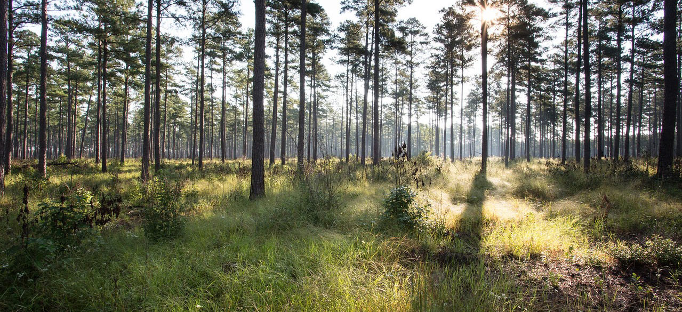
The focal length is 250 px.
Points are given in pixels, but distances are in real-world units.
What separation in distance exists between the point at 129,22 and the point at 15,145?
1530 inches

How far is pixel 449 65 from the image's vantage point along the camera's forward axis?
2319 centimetres

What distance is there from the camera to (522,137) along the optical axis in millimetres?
58625

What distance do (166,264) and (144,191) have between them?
4322mm

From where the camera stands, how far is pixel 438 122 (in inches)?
1357

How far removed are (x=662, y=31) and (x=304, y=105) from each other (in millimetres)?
17240

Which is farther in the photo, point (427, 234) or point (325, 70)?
point (325, 70)

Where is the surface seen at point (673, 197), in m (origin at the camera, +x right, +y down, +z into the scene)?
(7.81, 0.98, 5.84)

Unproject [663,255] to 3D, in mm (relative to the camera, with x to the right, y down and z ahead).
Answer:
(3901, 1206, 3002)

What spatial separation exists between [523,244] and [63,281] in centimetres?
561

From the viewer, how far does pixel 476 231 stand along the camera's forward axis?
14.5ft

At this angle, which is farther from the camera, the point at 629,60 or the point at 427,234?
the point at 629,60

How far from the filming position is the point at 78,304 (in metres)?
2.33

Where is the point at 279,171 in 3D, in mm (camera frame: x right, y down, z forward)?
(-2931, 739, 11867)

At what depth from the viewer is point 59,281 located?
2590mm

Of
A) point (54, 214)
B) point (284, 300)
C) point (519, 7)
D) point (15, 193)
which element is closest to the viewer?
point (284, 300)

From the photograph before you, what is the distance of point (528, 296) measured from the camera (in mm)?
2502

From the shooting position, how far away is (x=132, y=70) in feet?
59.5

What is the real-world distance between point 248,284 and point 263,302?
14.4 inches

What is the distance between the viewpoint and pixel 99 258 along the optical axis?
312cm

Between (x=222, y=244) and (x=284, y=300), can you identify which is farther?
(x=222, y=244)

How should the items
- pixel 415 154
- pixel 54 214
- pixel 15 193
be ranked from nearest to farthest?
pixel 54 214 < pixel 15 193 < pixel 415 154

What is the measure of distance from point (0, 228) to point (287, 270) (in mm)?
5516
